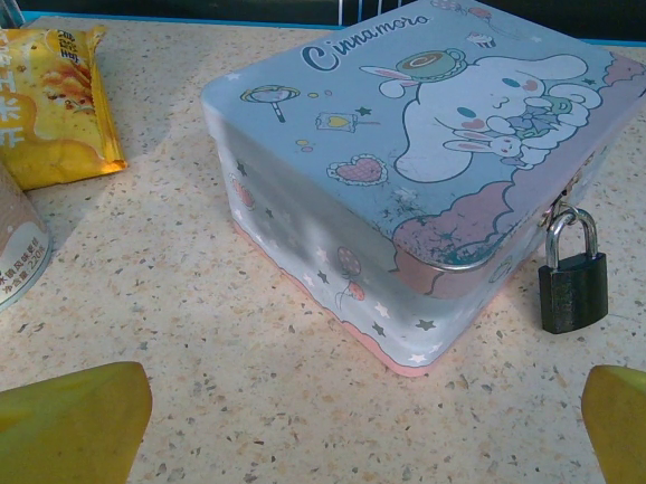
Input: How much distance separates the camera from the tin?
Output: Somewhere near 160 mm.
Input: Longest side of the padlock — how long?
Output: Around 53 mm long.
Input: What is the distance between the camera and the table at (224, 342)?
Output: Approximately 180 mm.
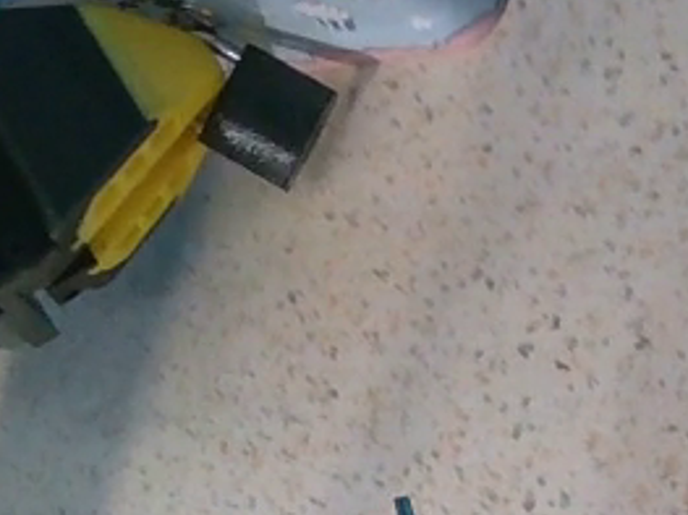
Input: How much distance separates the camera from the padlock?
Output: Somewhere near 281 mm.
